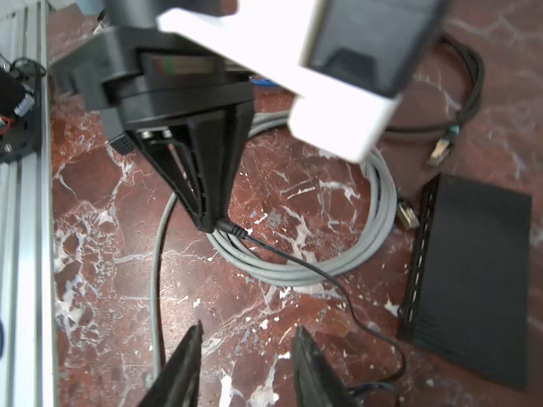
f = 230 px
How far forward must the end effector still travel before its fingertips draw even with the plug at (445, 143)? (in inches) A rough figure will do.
7
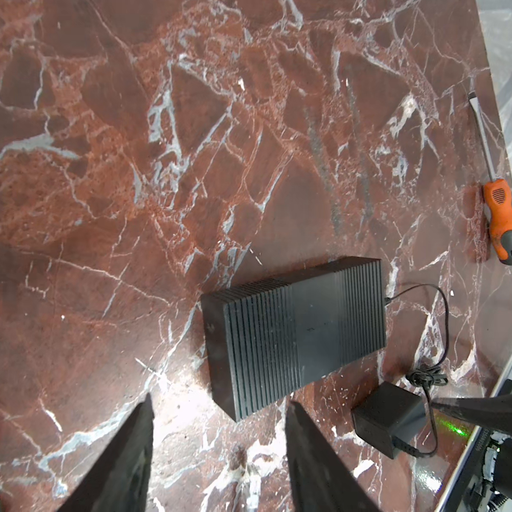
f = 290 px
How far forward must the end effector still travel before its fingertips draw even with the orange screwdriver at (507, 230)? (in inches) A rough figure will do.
10
